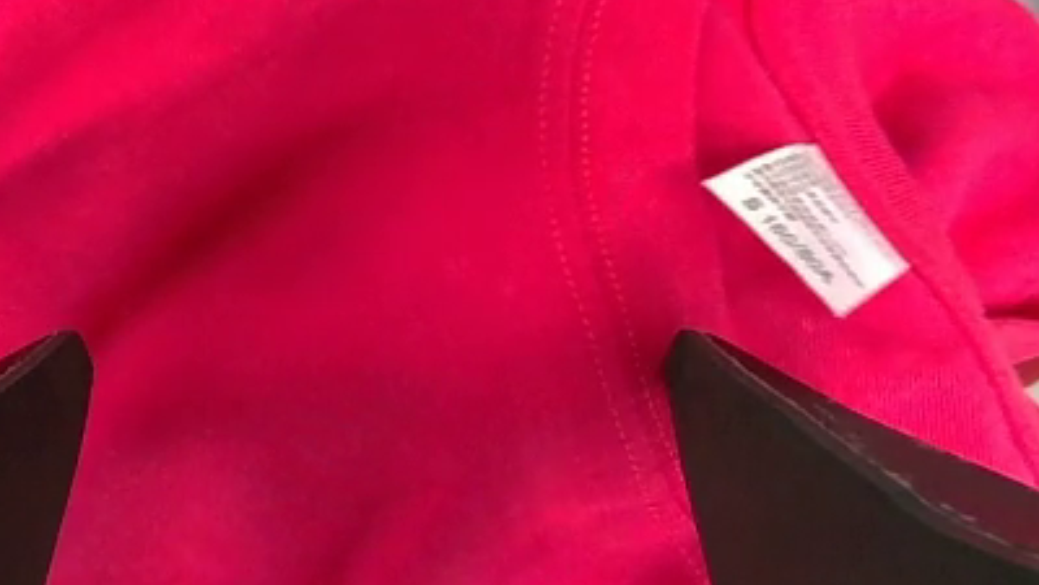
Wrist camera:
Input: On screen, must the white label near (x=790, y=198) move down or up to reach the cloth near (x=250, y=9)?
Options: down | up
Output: up
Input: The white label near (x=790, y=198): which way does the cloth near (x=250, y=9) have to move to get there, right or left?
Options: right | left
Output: right
